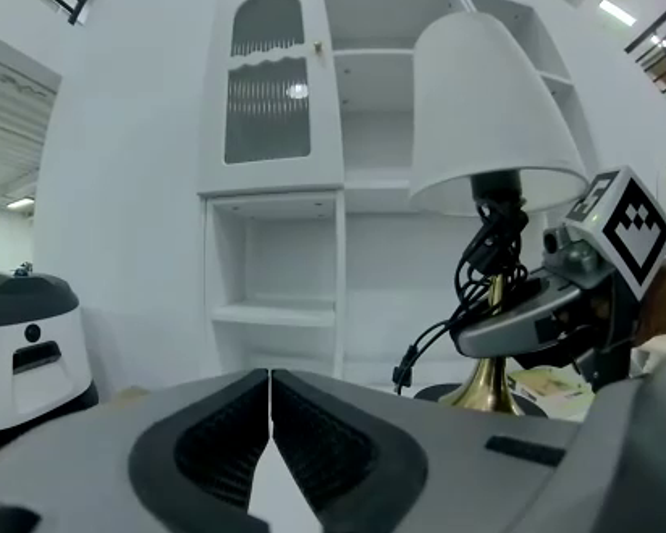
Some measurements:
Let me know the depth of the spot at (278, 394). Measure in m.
Around 0.097 m
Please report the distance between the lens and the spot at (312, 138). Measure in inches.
Around 16.9 in
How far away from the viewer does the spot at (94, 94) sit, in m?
Around 0.684 m
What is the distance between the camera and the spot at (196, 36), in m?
Around 0.683 m
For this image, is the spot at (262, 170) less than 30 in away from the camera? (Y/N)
Y
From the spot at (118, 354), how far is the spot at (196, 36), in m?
Around 1.429 m
